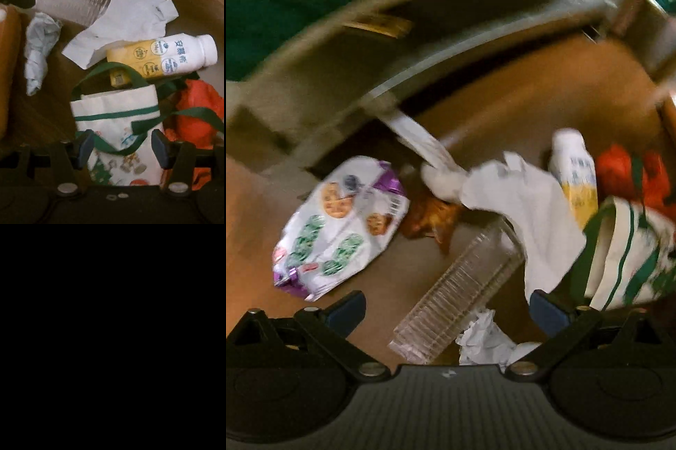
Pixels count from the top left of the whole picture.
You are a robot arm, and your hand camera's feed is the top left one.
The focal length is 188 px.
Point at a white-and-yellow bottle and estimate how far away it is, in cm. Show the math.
Location: (168, 59)
Edges: (158, 39), (166, 75)
Apparent size = √((166 − 158)² + (75 − 39)²) = 37 px
Real size ≈ 4.4 cm
Depth = focal length × real size / apparent size = 188 × 4.4 / 37 = 22.4 cm
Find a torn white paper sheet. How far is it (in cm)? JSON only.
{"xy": [135, 19], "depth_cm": 25.5}
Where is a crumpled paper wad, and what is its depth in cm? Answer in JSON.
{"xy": [39, 44], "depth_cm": 27.7}
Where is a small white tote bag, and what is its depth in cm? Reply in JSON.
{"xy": [117, 110], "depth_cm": 20.6}
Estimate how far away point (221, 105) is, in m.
0.214
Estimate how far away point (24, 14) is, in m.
0.305
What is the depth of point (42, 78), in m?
0.283
